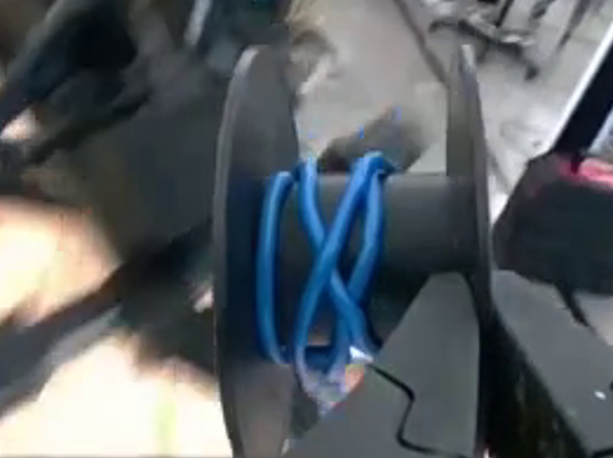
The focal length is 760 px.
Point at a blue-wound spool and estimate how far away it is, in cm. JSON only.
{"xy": [341, 290], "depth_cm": 12.0}
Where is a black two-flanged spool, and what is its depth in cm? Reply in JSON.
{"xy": [435, 243], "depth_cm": 12.0}
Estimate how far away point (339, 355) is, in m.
0.124
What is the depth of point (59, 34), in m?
0.217
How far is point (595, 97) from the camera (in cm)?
256.4
